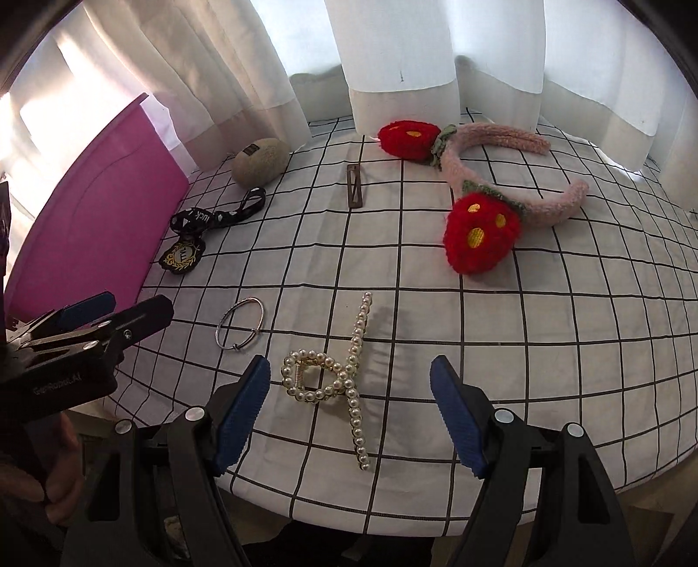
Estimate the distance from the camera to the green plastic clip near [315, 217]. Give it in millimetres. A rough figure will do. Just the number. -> not in view
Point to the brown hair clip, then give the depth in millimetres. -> [354, 186], 254 mm
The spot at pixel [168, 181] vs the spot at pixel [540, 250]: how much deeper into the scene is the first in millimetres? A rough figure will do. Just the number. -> 131
